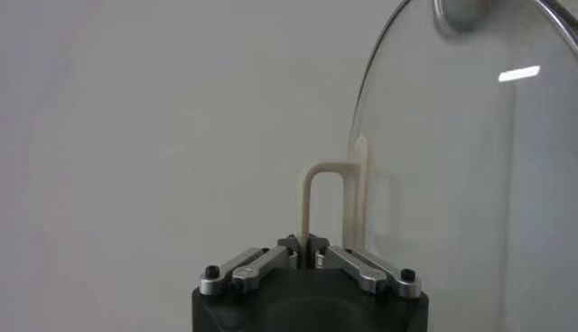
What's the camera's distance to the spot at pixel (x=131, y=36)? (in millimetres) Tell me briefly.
Somewhere near 617 millimetres.
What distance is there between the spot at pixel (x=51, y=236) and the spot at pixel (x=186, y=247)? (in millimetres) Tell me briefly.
323 millimetres or so.
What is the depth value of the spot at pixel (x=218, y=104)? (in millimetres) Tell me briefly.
Its depth is about 614 millimetres.
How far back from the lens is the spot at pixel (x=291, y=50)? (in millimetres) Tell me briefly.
About 591 millimetres from the camera.
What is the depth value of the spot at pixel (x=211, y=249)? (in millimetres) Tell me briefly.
The camera is 630 millimetres from the spot at pixel (x=211, y=249).
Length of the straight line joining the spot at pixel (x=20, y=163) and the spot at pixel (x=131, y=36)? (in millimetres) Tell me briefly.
393 millimetres or so.
